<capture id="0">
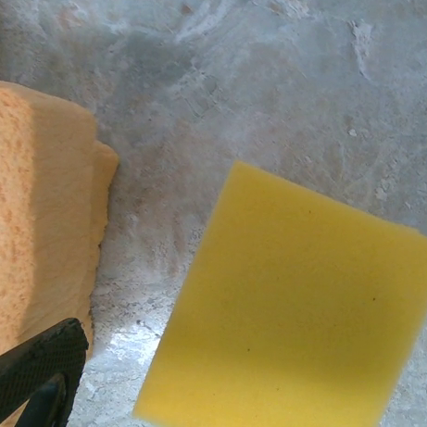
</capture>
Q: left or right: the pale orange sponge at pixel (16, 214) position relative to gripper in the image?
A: left
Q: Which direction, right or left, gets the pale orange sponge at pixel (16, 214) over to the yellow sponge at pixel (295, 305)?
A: right
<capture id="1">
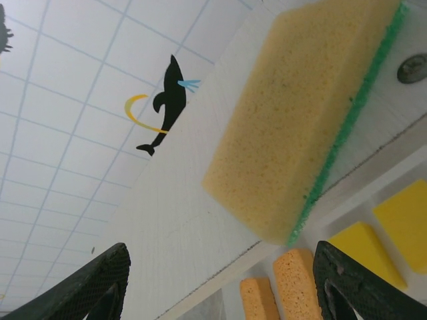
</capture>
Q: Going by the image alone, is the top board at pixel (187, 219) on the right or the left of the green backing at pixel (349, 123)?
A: left
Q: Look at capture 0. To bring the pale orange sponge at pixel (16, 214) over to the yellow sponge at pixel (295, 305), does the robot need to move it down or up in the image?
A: down
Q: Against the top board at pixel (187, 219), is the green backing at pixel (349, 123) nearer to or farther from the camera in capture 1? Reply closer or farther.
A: closer
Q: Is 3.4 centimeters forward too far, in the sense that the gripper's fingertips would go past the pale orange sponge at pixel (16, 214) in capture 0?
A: yes
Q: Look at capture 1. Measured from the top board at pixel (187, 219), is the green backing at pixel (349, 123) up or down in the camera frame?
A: up
